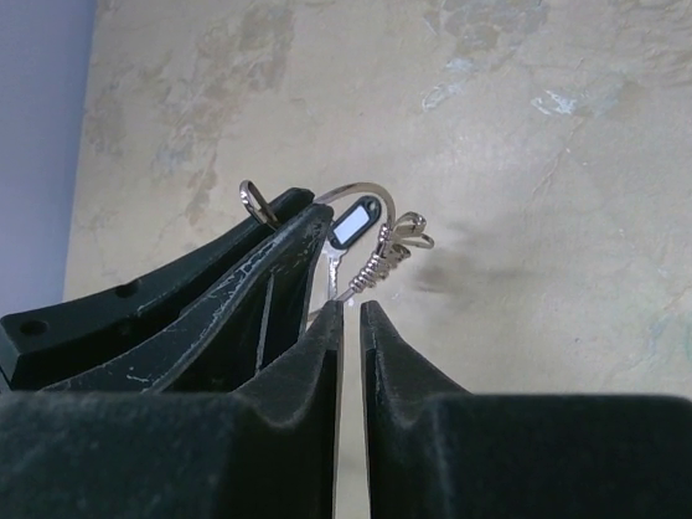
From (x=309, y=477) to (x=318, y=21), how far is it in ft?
1.317

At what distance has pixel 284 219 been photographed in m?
0.198

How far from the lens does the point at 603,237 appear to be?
9.86 inches

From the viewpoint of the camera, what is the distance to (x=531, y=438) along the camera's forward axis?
0.032 metres

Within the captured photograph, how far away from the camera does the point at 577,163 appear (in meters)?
0.261

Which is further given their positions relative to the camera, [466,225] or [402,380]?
[466,225]

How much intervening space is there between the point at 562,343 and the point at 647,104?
0.130m

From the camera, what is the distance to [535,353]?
267 mm

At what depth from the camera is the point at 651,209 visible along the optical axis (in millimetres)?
238

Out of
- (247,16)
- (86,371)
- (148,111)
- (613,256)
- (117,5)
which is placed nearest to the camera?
(86,371)

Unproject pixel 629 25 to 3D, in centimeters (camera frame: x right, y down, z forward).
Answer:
(14.9, -12.3, 25.1)

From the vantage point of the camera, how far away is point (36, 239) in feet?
2.134

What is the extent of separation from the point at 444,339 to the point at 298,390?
0.765 ft

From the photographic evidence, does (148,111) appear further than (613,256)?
Yes

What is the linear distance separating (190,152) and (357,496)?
35.4 centimetres

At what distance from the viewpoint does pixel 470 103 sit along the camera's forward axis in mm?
304

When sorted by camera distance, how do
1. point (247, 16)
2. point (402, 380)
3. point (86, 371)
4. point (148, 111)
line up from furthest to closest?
point (148, 111)
point (247, 16)
point (86, 371)
point (402, 380)

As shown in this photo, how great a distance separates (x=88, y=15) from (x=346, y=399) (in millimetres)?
674

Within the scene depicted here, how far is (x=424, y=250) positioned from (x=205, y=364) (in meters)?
0.182

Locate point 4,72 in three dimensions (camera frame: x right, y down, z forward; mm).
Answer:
(-433, -237, 619)

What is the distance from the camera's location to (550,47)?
0.276 meters

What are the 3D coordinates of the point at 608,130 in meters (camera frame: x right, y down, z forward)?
(0.139, -0.068, 0.253)

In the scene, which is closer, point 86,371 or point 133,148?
point 86,371
